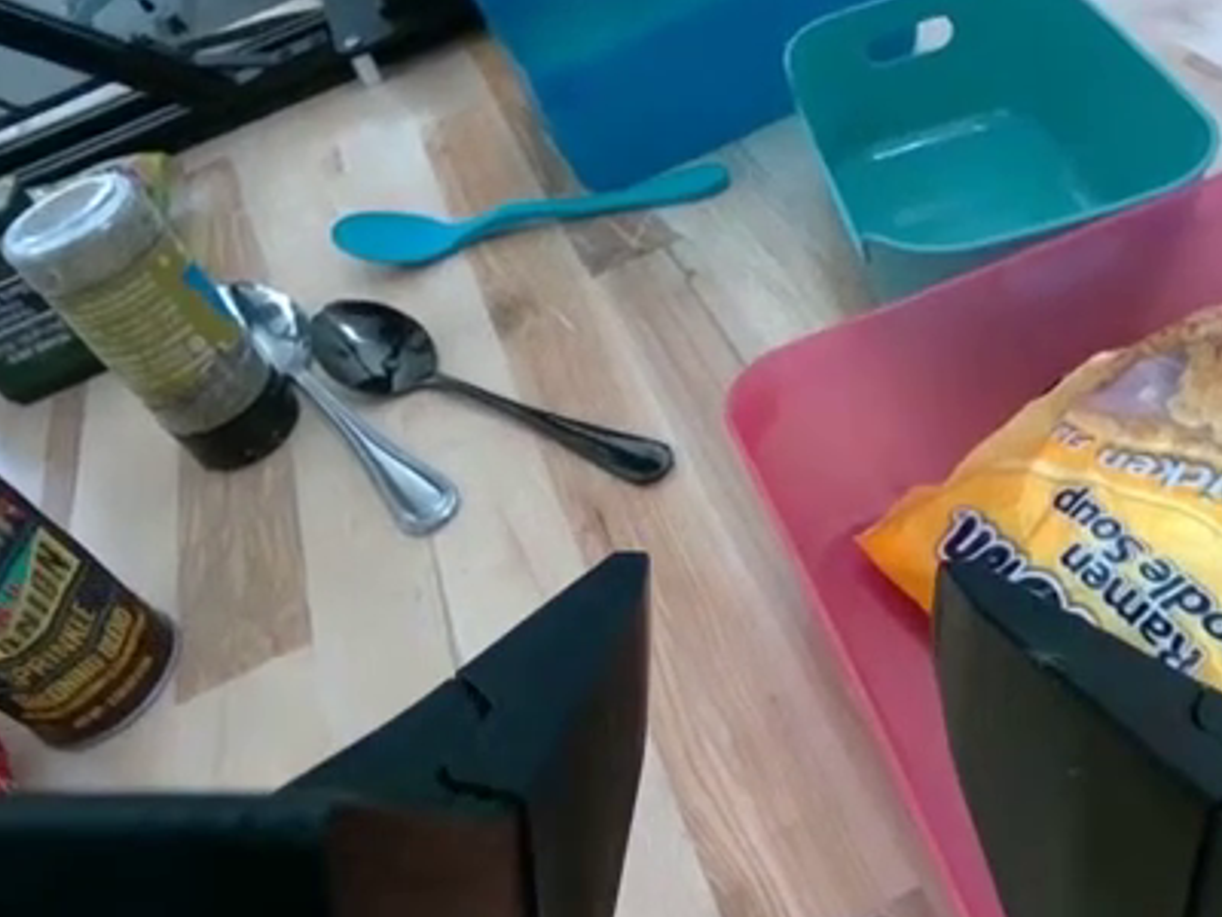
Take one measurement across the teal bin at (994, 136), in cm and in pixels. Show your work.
Actual span ≈ 12.4 cm
Edges: (823, 171), (1136, 49)
Span in the image = sqrt((1136 - 823)^2 + (171 - 49)^2) = 336 px
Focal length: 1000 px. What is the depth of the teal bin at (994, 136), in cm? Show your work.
Depth = focal length * actual span / span in the image = 1000 * 12.4 / 336 = 36.9 cm
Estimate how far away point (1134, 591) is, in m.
0.208
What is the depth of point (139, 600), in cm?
31.7
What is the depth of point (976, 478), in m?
0.257
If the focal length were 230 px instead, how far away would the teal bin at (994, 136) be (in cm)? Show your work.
Depth = focal length * actual span / span in the image = 230 * 12.4 / 336 = 8.5 cm
